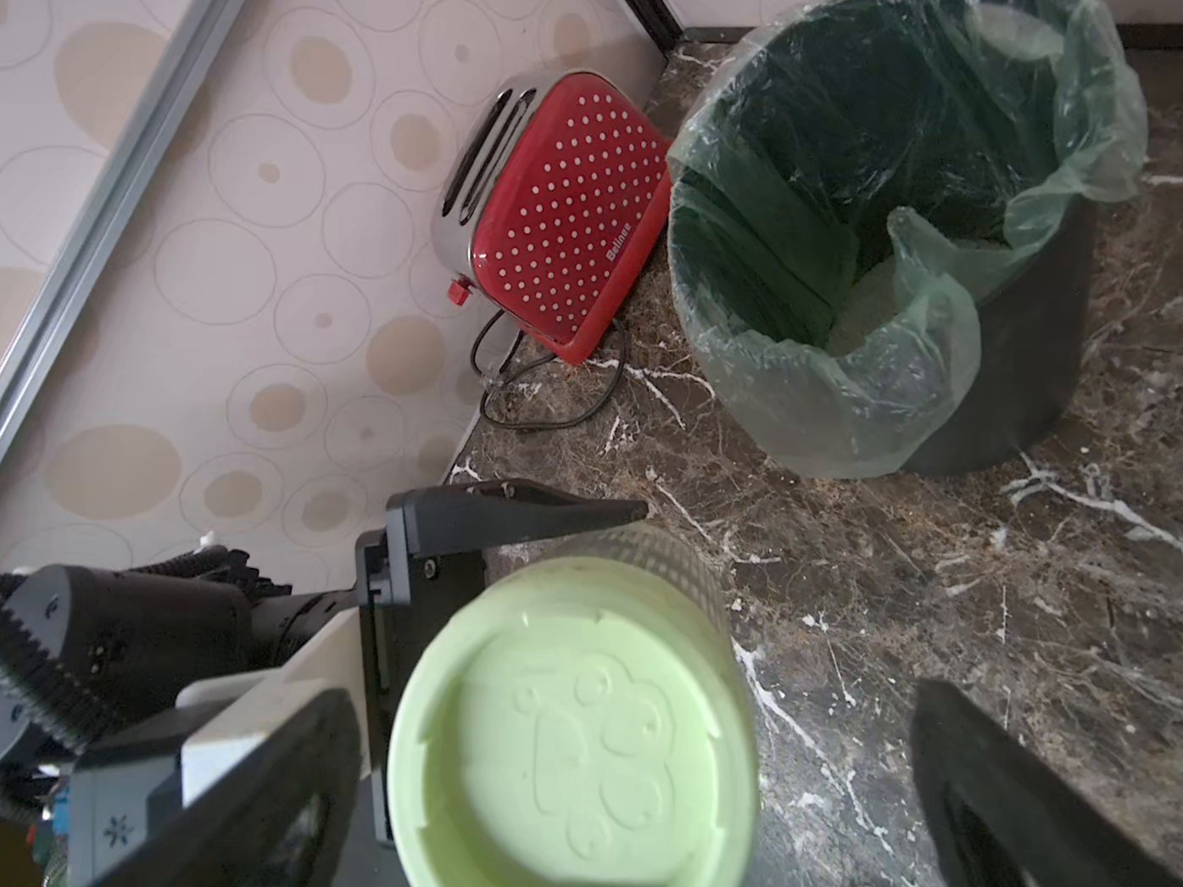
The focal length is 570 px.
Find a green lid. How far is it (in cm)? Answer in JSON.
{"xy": [571, 757], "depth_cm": 12.1}
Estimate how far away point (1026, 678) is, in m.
0.36
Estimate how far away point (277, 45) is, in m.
0.56
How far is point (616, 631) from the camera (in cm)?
11.7
